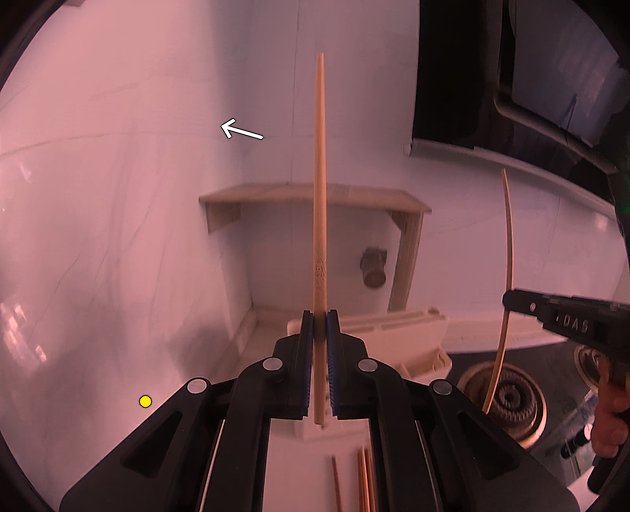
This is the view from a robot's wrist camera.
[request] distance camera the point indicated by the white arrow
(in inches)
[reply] 11.9 in
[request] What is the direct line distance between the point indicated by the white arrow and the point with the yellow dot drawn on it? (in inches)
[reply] 14.8 in
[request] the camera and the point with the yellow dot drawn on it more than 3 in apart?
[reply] Yes
